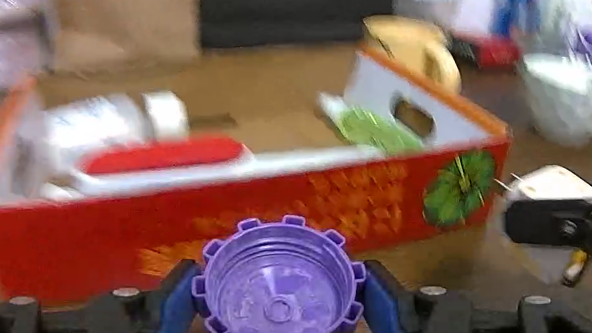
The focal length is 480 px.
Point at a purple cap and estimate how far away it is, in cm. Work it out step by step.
Pixel: (278, 297)
Opposite edges: (202, 259), (355, 325)
Apparent size = sqrt((355 - 202)^2 + (325 - 259)^2) = 167 px
True size: about 4.9 cm
Distance from the camera = focal length * true size / apparent size = 480 * 4.9 / 167 = 14.1 cm
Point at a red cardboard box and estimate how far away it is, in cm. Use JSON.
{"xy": [220, 213], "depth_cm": 24.2}
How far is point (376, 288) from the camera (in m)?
0.125
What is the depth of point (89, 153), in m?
0.355
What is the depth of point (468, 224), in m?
0.316
